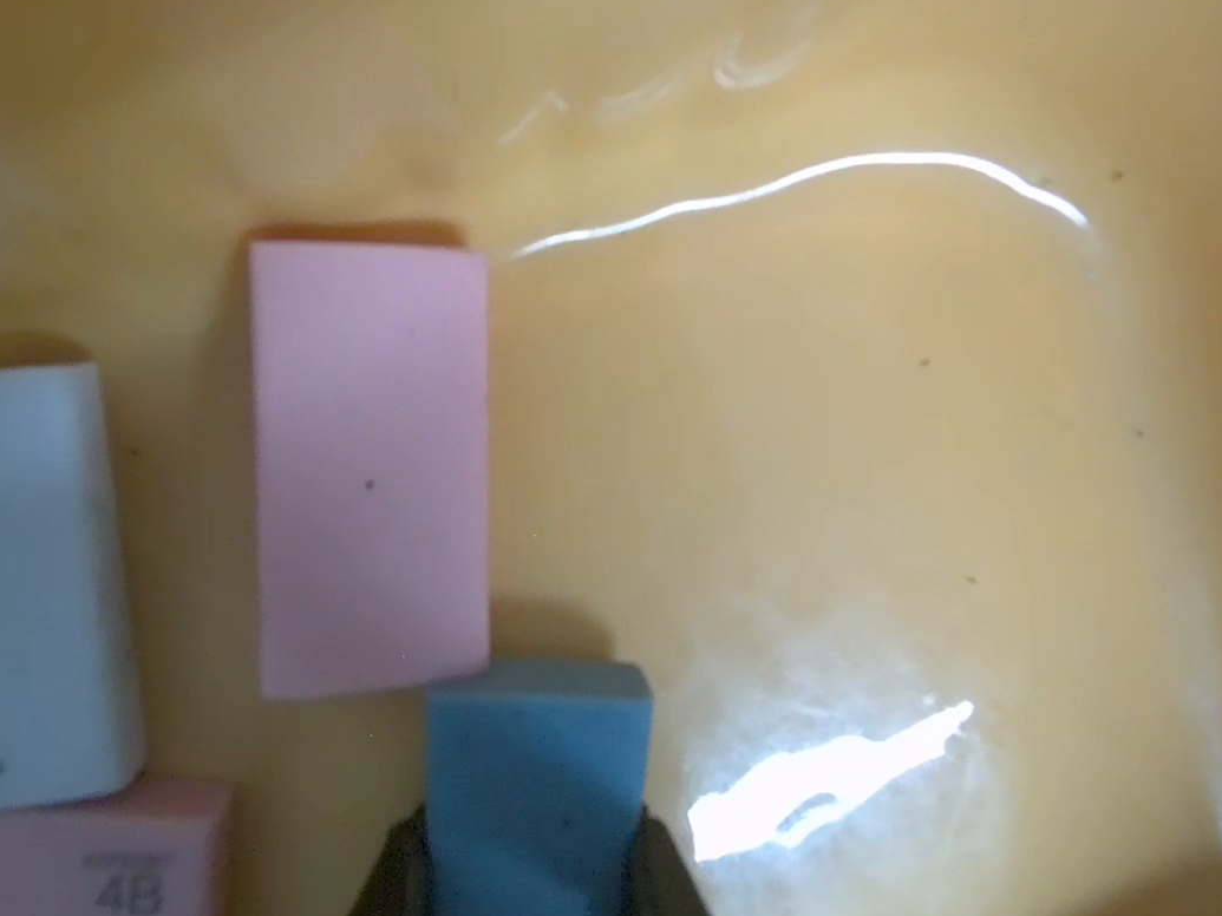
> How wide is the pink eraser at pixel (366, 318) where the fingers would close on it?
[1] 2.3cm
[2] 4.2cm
1
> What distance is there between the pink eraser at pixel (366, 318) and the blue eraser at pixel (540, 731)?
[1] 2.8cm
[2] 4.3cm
2
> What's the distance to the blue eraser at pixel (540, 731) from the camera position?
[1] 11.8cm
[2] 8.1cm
2
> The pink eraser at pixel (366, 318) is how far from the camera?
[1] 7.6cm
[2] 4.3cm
1
